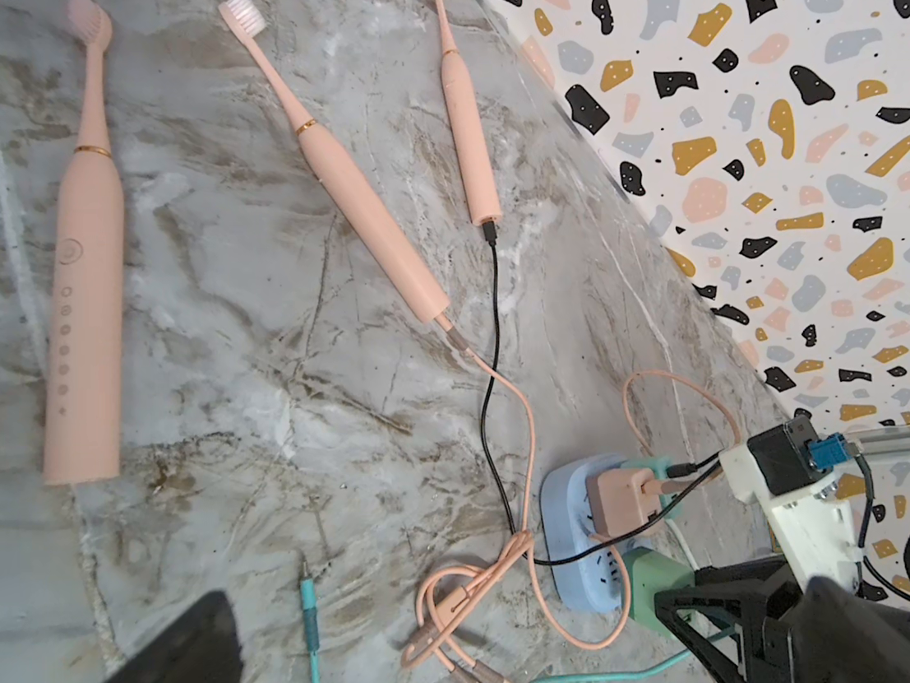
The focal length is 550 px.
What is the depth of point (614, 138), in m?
0.637
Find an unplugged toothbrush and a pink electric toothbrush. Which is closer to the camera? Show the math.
Unplugged toothbrush: at (88, 255), depth ~ 23.3 cm
Pink electric toothbrush: at (351, 190), depth ~ 34.4 cm
Compare the depths: 23.3 < 34.4
Closer to the camera: unplugged toothbrush
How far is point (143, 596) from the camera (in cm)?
23.4
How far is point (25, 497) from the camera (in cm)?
21.6
